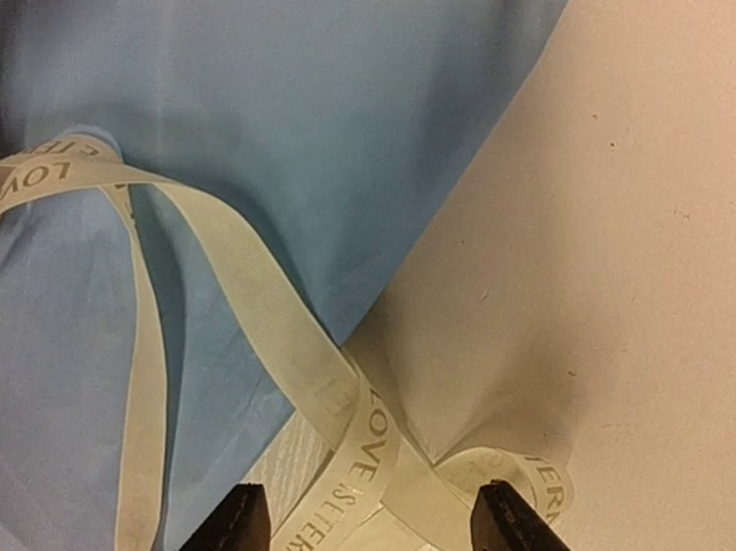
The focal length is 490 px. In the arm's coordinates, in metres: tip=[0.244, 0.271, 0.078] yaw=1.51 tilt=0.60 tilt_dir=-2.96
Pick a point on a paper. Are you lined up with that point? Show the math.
Paper: at (281, 106)
Spot straight below the gripper: (412, 424)
Error right in the picture ≈ -0.039 m
Error up in the picture ≈ 0.111 m
Picture right, in the arm's axes = (cos(yaw), sin(yaw)) = (cos(1.51), sin(1.51)) = (0.061, 0.998)
Picture up, in the arm's axes = (-sin(yaw), cos(yaw)) = (-0.998, 0.061)
Move = error right * picture right + error up * picture up = -0.039 * (0.061, 0.998) + 0.111 * (-0.998, 0.061) = (-0.113, -0.032) m
Goal = tip + move = (0.244, 0.271) + (-0.113, -0.032) = (0.131, 0.239) m
Distance to move = sqrt((-0.113)^2 + (-0.032)^2) = 0.117 m
Lined up (within 0.02 m)? 0.117 >= 0.02, so no
